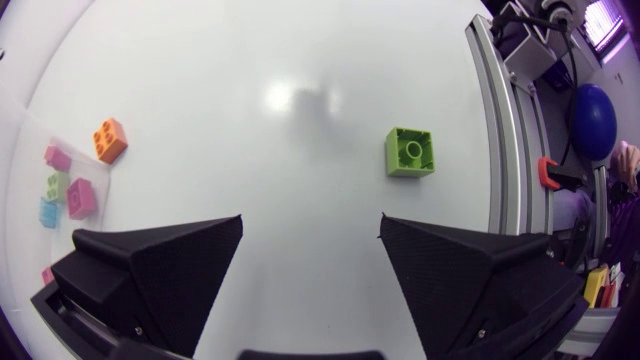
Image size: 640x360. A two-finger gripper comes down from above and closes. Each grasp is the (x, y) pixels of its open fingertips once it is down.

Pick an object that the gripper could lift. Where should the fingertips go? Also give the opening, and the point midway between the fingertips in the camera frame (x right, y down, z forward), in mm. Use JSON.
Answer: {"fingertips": [[375, 199], [426, 119]], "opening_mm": 85, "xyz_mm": [73, -6, 166]}

